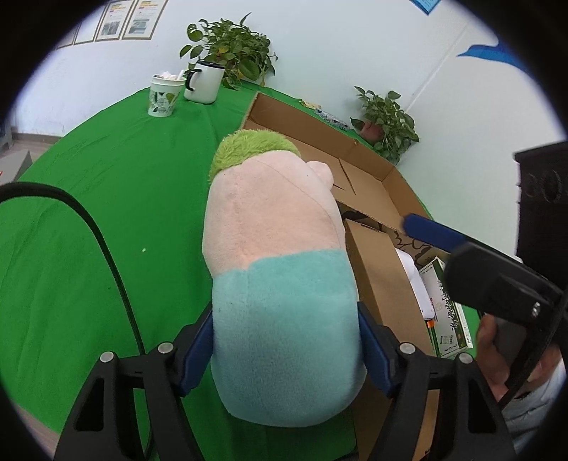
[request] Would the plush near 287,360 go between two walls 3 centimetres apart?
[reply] No.
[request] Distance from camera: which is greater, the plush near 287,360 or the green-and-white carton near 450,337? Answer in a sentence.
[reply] Out of the plush near 287,360 and the green-and-white carton near 450,337, the one further from the camera is the green-and-white carton.
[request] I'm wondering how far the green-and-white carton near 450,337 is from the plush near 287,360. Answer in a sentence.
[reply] The vector from the plush near 287,360 to the green-and-white carton near 450,337 has a length of 33.3 centimetres.
